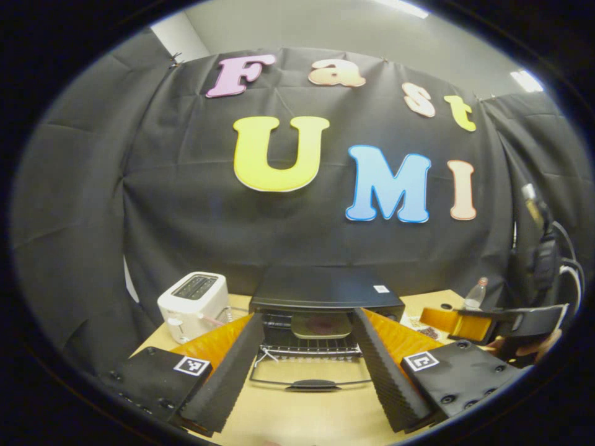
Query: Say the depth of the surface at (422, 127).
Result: approximately 62.8 centimetres
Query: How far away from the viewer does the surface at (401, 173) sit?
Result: approximately 66.4 centimetres
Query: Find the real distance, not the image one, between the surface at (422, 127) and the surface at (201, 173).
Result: approximately 93.2 centimetres
